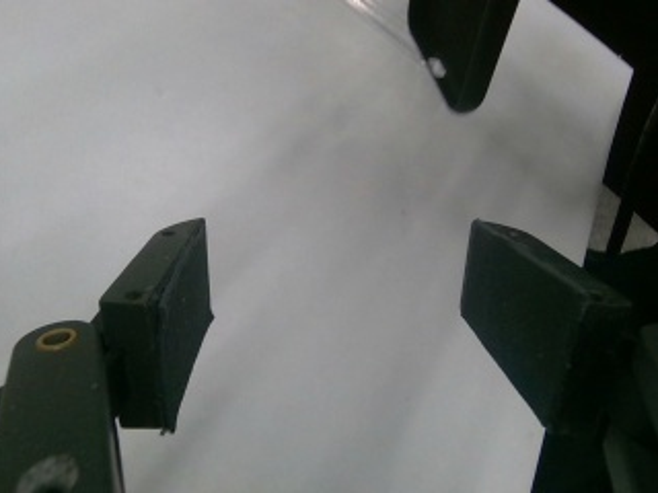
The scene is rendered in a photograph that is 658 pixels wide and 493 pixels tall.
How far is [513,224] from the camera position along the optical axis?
0.924ft

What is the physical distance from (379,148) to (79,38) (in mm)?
166

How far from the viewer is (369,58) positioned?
296mm

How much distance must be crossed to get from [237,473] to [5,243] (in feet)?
0.39

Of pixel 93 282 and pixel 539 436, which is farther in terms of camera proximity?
pixel 539 436

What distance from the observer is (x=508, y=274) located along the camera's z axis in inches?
3.74

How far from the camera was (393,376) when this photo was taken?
0.653 feet

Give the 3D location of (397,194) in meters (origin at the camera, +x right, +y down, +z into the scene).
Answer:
(0.037, -0.029, 0.251)

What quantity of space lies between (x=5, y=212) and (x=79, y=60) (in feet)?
0.29

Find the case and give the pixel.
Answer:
(463, 52)

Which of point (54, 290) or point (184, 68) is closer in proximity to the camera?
point (54, 290)

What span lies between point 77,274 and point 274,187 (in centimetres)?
9.7

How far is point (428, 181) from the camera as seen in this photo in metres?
0.27

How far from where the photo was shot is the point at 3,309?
0.471 feet

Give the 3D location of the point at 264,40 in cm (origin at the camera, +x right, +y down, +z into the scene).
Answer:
(-3.9, -12.3, 26.2)

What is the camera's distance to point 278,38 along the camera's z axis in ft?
0.88

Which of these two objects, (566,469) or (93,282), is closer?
(93,282)

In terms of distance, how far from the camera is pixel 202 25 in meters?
0.25
